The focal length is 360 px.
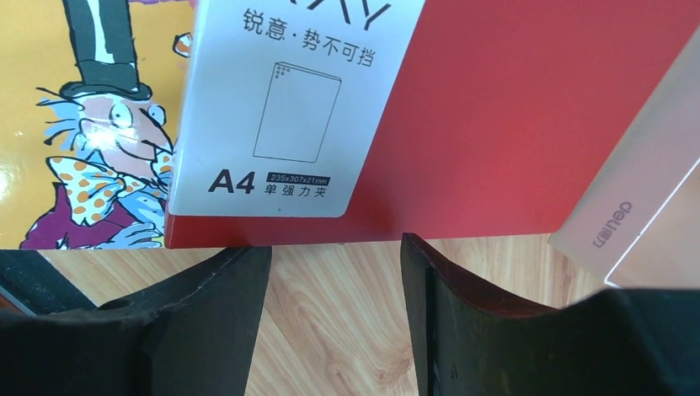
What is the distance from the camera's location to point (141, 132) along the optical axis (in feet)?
0.349

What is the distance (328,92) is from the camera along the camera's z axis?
103 millimetres

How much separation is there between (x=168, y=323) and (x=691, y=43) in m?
0.287

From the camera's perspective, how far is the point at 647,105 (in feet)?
0.703

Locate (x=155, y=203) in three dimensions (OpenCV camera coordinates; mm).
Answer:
(-64, 2, 119)

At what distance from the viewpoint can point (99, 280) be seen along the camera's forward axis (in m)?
0.147

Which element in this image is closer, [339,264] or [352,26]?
[352,26]

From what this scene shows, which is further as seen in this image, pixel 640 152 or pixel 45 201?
pixel 640 152

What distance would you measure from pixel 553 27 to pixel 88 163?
163mm

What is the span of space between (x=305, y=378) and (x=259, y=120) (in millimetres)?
181

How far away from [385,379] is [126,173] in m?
0.217

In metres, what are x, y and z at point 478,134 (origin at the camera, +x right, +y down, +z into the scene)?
(0.051, -0.025, 0.142)

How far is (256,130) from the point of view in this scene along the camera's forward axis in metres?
0.099

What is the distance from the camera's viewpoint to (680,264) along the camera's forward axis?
227 mm

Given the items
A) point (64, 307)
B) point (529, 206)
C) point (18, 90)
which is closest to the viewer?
point (18, 90)

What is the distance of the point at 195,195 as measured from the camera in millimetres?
100

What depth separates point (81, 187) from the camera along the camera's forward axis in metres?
0.109

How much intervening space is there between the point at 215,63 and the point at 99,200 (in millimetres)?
63

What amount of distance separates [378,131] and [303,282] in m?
0.098

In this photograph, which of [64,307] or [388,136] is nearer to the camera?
[388,136]

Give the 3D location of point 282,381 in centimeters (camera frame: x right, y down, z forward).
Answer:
(-4.0, 10.9, 21.5)

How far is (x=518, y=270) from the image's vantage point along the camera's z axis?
249 millimetres

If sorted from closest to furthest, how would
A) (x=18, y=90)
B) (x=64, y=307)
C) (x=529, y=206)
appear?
(x=18, y=90)
(x=64, y=307)
(x=529, y=206)
